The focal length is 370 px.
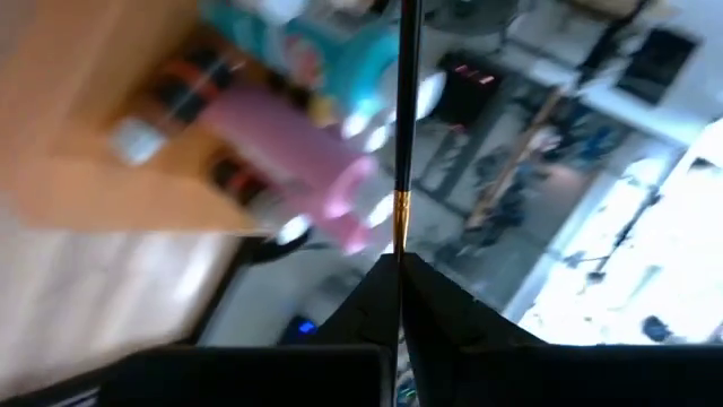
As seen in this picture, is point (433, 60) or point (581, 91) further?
point (581, 91)

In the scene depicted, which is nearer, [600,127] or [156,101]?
[156,101]

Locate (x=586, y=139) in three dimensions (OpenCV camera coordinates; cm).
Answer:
(170.5, -50.2, 286.6)

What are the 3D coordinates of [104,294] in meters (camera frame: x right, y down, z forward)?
(-0.224, 0.077, 0.307)

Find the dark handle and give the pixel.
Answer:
(407, 68)

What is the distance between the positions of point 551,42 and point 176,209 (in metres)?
3.367

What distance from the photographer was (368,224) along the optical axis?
254mm

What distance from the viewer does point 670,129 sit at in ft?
8.922

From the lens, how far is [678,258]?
107.21 inches

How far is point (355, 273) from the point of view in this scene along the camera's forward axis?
3.945 meters

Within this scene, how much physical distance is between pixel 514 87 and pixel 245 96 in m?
3.092

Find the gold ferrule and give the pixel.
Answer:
(398,224)

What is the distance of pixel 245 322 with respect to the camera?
2.525 metres

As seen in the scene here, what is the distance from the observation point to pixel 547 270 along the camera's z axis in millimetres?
2904

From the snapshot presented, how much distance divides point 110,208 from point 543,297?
3.232 metres

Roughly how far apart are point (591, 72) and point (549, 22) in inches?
21.32

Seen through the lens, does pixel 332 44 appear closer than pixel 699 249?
Yes

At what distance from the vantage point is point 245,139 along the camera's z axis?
26.5 centimetres

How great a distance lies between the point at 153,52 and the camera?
232 mm

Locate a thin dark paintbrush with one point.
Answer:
[404,102]
